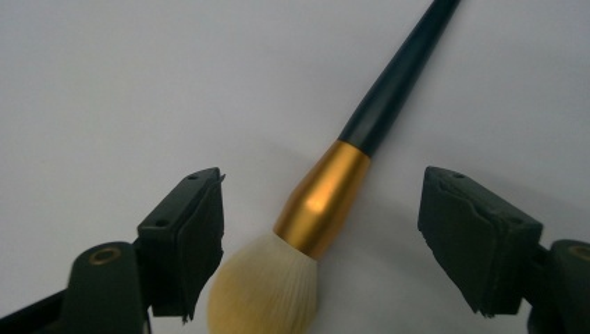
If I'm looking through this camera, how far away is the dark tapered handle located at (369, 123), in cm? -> 13.1 cm
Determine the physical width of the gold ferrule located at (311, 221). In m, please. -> 0.024 m
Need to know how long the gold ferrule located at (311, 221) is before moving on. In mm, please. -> 49 mm
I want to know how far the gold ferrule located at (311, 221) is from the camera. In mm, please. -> 127 mm
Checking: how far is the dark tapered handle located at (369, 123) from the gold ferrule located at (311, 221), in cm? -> 4.9 cm
